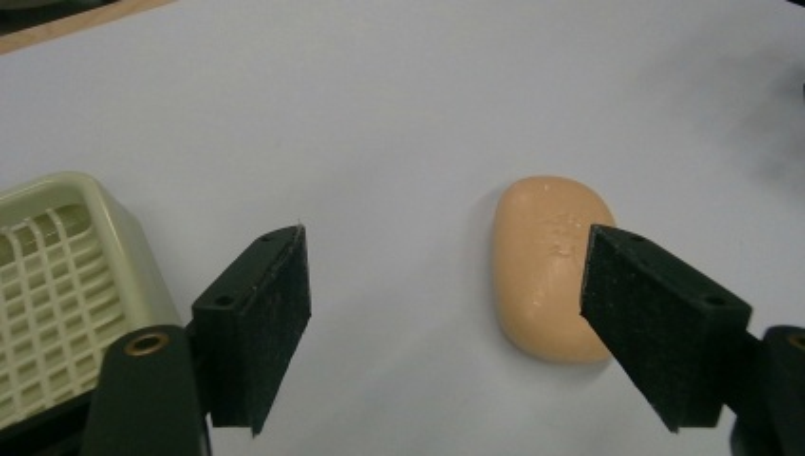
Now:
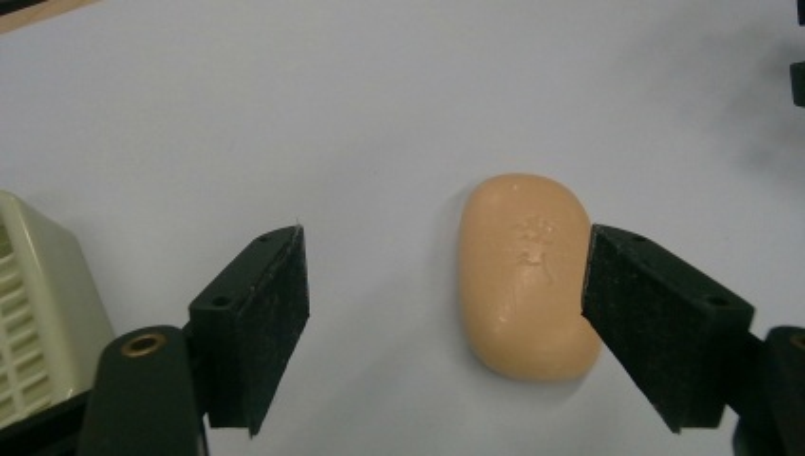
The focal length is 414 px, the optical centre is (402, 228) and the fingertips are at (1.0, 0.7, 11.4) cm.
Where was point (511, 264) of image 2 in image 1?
[543, 255]
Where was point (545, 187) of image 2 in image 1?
[574, 188]
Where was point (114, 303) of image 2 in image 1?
[172, 277]
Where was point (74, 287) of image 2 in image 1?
[143, 261]
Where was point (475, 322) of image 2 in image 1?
[508, 307]
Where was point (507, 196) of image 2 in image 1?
[539, 195]
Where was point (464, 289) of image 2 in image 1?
[498, 277]
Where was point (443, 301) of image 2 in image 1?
[476, 289]
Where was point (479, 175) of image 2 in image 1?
[511, 177]
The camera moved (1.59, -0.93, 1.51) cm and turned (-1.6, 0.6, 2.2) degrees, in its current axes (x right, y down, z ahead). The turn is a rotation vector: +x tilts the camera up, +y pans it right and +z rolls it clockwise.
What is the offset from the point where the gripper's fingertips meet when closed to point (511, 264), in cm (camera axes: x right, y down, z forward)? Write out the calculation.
In image 1: (543, 255)
Lens distortion: small
Corrected for the turn = (543, 255) rotated by (1.6, -0.6, -2.2) degrees = (539, 238)
Disparity in x = 539 - 511 = 28 px
Pixels from centre = 539 - 402 = 137 px
Depth = (focal length * move right - pixels from centre * move ahead) / disparity = (414 * 1.59 - 137 * 1.51) / 28 = (658.26 - 206.87) / 28 = 451.39 / 28 = 16.1 cm
Right of the camera = (x - centre x) * depth / focal length = (511 - 402) * 16.1 / 414 = 4.2 cm
Down from the camera = (y - centre y) * depth / focal length = (264 - 228) * 16.1 / 414 = 1.4 cm
Offset = (right, down, depth) - fingertips = (4.2, 1.4, 16.1) - (1.0, 0.7, 11.4) = (3.2, 0.7, 4.7) cm
Between the fingers? no
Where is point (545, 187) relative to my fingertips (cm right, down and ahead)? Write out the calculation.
In image 1: (574, 188)
Lens distortion: small
Corrected for the turn = (574, 188) rotated by (1.6, -0.6, -2.2) degrees = (568, 170)
Disparity in x = 568 - 545 = 23 px
Pixels from centre = 568 - 402 = 166 px
Depth = (focal length * move right - pixels from centre * move ahead) / disparity = (414 * 1.59 - 166 * 1.51) / 23 = (658.26 - 250.66) / 23 = 407.6 / 23 = 17.7 cm
Right of the camera = (x - centre x) * depth / focal length = (545 - 402) * 17.7 / 414 = 6.1 cm
Down from the camera = (y - centre y) * depth / focal length = (187 - 228) * 17.7 / 414 = -1.8 cm
Offset = (right, down, depth) - fingertips = (6.1, -1.8, 17.7) - (1.0, 0.7, 11.4) = (5.1, -2.5, 6.3) cm
Between the fingers? no
